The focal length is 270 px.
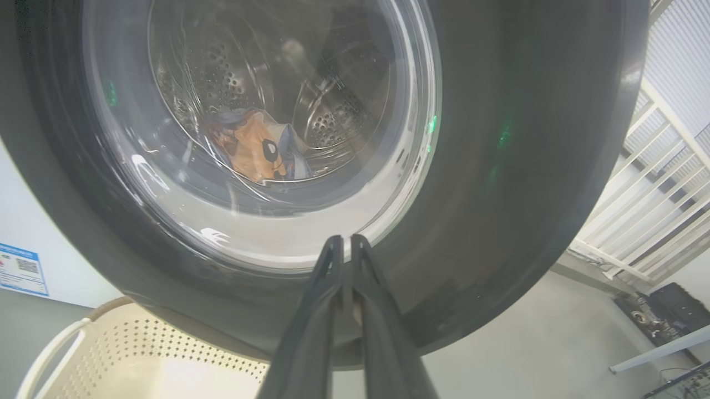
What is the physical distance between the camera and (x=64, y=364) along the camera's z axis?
10.74 inches

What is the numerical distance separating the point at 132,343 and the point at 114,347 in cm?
2.1

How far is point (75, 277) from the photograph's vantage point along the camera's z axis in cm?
33.8

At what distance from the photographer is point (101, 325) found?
311mm

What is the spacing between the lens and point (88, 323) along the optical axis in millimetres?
299

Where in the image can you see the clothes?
[252,149]

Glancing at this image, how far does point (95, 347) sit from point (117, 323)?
0.04 meters

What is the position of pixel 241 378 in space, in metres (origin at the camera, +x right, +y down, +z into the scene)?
(-0.185, 0.303, 0.431)

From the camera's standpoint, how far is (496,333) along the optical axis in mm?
843

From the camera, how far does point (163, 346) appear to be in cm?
38.2

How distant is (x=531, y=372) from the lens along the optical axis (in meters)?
0.77

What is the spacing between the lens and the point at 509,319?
0.94 metres

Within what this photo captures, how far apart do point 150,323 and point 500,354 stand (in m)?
0.87

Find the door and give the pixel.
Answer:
(527, 165)

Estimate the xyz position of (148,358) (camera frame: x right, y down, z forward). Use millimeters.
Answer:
(-305, 244, 382)

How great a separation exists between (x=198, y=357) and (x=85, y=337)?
0.517ft
